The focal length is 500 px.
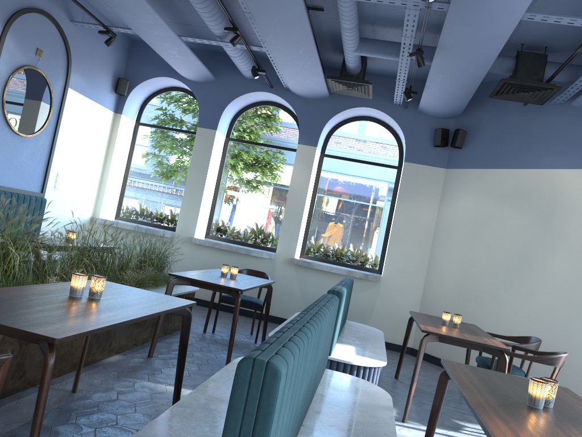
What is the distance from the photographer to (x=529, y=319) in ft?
19.1

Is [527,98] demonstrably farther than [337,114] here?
No

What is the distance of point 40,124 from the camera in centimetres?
643

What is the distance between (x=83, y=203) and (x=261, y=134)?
2961 mm

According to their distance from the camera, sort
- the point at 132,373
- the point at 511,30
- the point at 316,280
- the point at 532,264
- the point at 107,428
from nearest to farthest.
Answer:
1. the point at 107,428
2. the point at 132,373
3. the point at 511,30
4. the point at 532,264
5. the point at 316,280

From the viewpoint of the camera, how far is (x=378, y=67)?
720cm

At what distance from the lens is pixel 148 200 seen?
8.43 metres

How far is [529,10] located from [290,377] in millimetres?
4835

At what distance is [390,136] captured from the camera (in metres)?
7.85

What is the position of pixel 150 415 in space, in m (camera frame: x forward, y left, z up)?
(3.18, 0.89, -1.24)

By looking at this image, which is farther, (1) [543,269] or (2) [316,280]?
(2) [316,280]

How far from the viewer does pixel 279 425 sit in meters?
1.42

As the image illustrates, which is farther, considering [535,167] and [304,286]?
[304,286]

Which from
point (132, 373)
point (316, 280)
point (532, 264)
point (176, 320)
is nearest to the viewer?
point (132, 373)

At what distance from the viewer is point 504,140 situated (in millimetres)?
6521

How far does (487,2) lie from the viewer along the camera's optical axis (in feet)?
12.9

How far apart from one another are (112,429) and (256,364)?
2011mm

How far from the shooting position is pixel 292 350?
1.52 m

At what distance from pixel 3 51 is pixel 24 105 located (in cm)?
68

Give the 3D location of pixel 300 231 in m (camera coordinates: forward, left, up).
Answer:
(7.52, -0.14, -0.20)

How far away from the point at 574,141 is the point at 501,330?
2364 mm

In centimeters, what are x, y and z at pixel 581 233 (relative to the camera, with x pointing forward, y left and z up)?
(555, -320, -17)

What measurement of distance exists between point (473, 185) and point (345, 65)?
7.75ft
